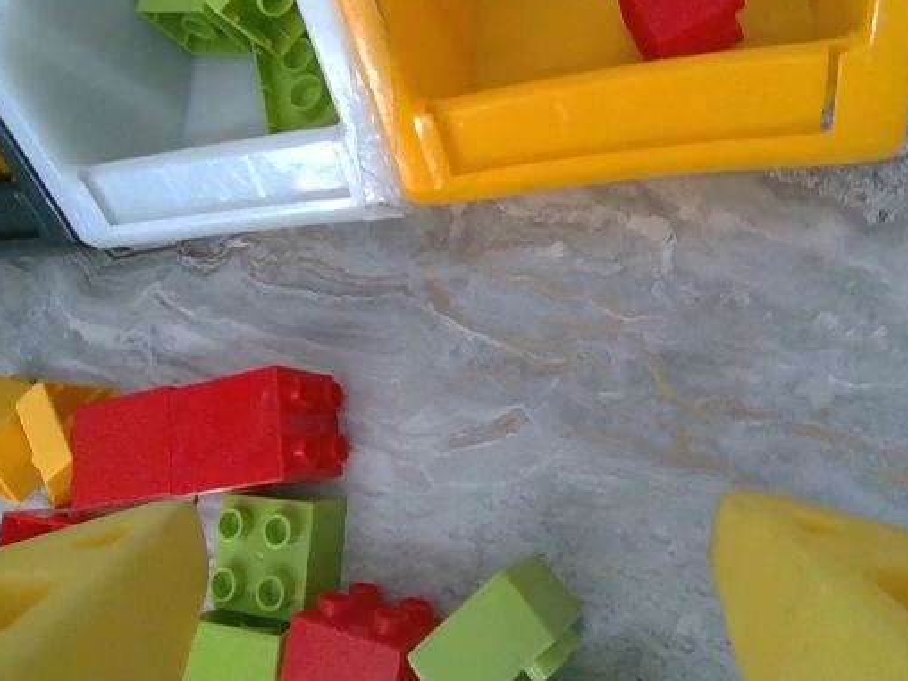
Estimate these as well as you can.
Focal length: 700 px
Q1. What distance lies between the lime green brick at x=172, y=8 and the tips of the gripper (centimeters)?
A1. 22.0 centimeters

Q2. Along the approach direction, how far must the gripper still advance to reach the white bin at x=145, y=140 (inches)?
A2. 7.0 inches

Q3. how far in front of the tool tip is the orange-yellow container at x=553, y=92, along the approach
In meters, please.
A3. 0.099 meters

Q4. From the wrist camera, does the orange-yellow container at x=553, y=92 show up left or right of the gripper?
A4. Right

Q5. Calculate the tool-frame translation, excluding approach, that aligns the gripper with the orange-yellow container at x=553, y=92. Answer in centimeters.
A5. 2.4 centimeters to the right / 3.9 centimeters up

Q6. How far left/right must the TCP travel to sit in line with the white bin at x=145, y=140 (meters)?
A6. 0.111 meters to the left

